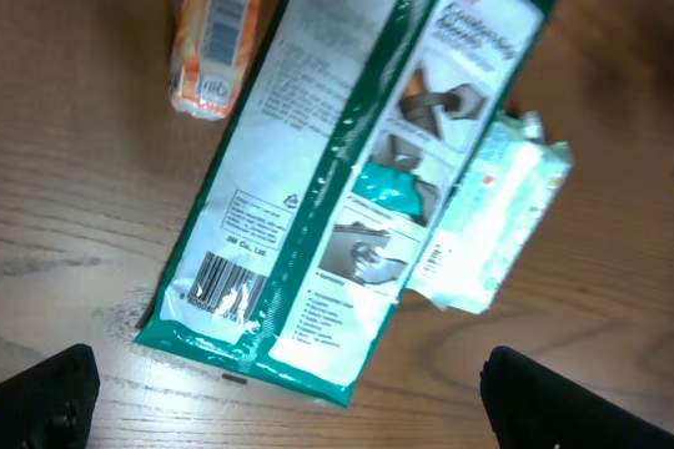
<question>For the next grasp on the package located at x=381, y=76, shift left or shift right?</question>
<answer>Relative to my fingers, the package located at x=381, y=76 is on my right.</answer>
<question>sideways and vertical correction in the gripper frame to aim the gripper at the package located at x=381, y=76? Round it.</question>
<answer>The sideways and vertical offset from the gripper's axis to the package located at x=381, y=76 is 0.05 m to the right and 0.05 m up.</answer>
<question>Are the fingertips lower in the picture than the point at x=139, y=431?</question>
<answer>No.</answer>
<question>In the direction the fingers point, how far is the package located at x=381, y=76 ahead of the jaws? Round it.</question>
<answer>Measured along the approach axis, the fingertips are short of the package located at x=381, y=76 by 0.16 m.</answer>
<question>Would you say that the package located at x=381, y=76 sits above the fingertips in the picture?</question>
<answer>Yes.</answer>
